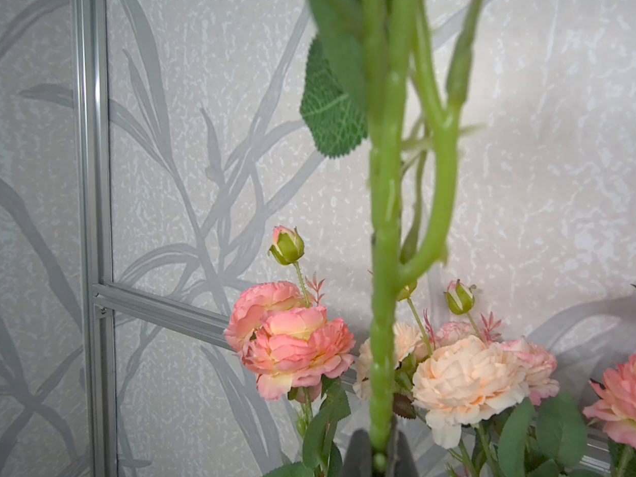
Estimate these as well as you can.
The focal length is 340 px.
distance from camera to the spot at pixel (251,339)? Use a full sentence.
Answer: The depth at the spot at pixel (251,339) is 29.4 cm.
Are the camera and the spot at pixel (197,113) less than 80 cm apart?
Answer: yes
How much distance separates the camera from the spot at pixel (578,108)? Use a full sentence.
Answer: The depth of the spot at pixel (578,108) is 29.5 cm.
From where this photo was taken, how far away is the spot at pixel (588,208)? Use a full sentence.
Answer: The camera is separated from the spot at pixel (588,208) by 29.7 cm.
